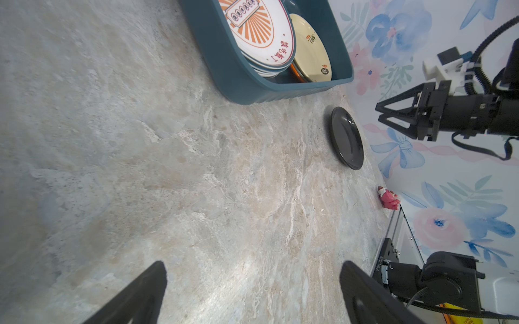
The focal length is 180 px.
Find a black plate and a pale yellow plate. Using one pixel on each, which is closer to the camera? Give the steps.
Black plate: at (345, 134), depth ≈ 44.9 cm
Pale yellow plate: at (312, 60), depth ≈ 40.5 cm
Comparison: 40.5 < 44.9
Closer: pale yellow plate
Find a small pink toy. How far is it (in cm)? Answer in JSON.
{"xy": [388, 197], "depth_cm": 50.0}
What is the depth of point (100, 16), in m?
0.177
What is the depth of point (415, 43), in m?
0.487
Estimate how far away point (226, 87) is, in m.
0.222
